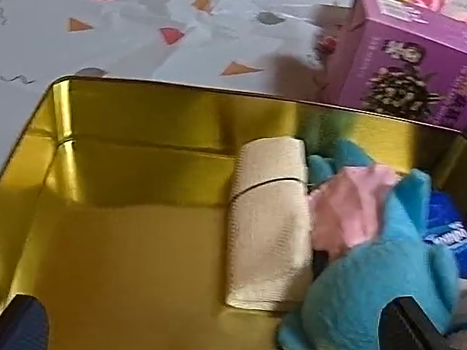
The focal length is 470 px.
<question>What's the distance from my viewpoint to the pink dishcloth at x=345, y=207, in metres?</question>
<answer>0.237 m</answer>
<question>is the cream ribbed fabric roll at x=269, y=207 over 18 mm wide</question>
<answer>yes</answer>
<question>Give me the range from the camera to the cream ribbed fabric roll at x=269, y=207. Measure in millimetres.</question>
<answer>244 mm</answer>
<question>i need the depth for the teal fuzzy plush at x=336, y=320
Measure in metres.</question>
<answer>0.189 m</answer>
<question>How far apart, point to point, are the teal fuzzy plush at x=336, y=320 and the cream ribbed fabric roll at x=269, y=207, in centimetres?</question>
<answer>7.4 cm</answer>
